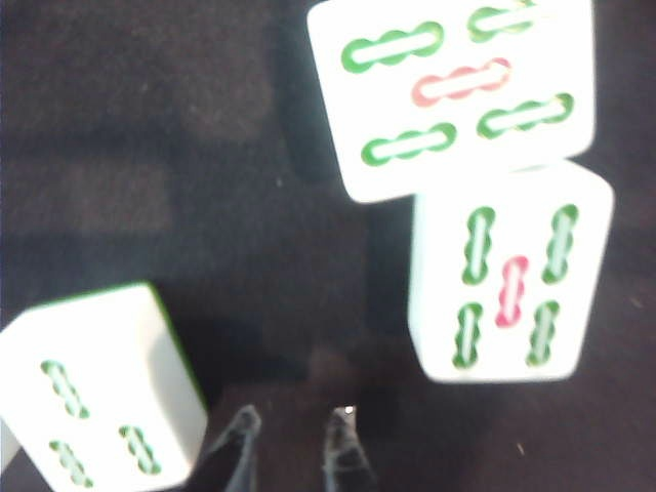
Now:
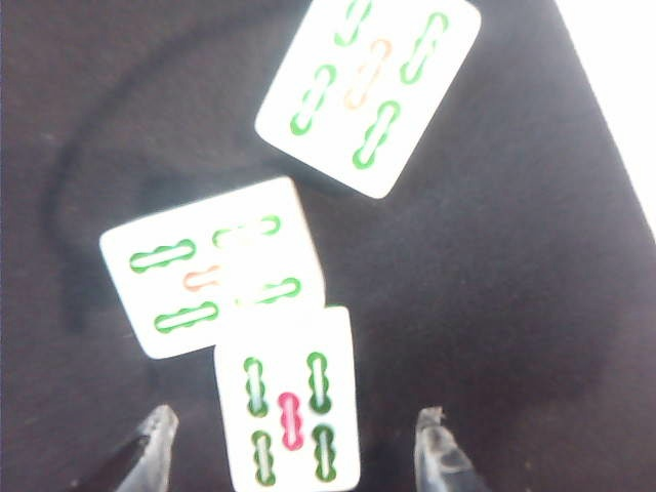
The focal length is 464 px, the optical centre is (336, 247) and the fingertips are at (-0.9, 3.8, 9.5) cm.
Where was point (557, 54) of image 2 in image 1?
out of view
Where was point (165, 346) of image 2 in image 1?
[373, 186]
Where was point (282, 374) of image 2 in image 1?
[517, 233]
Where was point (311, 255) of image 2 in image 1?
[590, 63]
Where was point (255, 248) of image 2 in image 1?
[528, 43]
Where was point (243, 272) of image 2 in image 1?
[501, 80]
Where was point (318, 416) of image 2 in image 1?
[547, 287]
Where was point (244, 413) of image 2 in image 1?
[457, 280]
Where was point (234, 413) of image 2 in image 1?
[442, 280]
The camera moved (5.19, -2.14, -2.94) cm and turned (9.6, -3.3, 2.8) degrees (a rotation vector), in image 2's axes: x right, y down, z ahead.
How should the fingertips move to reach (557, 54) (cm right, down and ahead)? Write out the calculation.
Match in image 1: out of view, so can't triangulate
Depth ≈ 12.0 cm
Right of the camera = (x − centre x) × depth ÷ focal length = (557 − 336) × 12.0 ÷ 464 = 5.7 cm
Down from the camera = (y − centre y) × depth ÷ focal length = (54 − 247) × 12.0 ÷ 464 = -5.0 cm
From the fingertips = (right, down, depth) − fingertips = (5.7, -5.0, 12.0) − (-0.9, 3.8, 9.5) = (6.6, -8.8, 2.5) cm
Is that point where the fingertips would close? no
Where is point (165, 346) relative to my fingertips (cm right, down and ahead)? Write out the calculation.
Match in image 1: (373, 186)
Lens distortion: small
With the camera's turn undone = (373, 186) rotated by (-9.6, 3.3, -2.8) degrees = (399, 262)
Disparity in x = 399 − 165 = 234 px
Pixels from centre = 399 − 336 = 63 px
Depth = (focal length × move right − pixels from centre × move ahead) ÷ disparity = (464 × 5.19 − 63 × (-2.94)) ÷ 234 = (2408.16 − (-185.22)) ÷ 234 = 2593.38 ÷ 234 = 11.1 cm
Right of the camera = (x − centre x) × depth ÷ focal length = (165 − 336) × 11.1 ÷ 464 = -4.1 cm
Down from the camera = (y − centre y) × depth ÷ focal length = (346 − 247) × 11.1 ÷ 464 = 2.4 cm
From the fingertips = (right, down, depth) − fingertips = (-4.1, 2.4, 11.1) − (-0.9, 3.8, 9.5) = (-3.2, -1.4, 1.6) cm
Is that point where the fingertips would close? no
